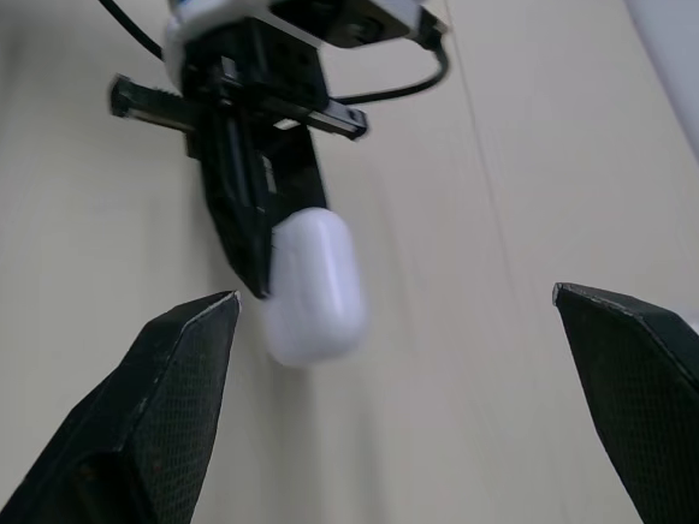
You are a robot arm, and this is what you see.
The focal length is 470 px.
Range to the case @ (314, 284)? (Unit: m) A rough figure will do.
around 0.16 m

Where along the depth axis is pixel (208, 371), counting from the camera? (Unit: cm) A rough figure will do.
around 8 cm

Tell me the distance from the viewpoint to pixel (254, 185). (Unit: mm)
around 179 mm

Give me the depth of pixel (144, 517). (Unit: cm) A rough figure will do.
around 6 cm

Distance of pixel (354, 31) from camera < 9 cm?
no

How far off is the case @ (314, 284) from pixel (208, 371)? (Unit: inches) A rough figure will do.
around 3 in

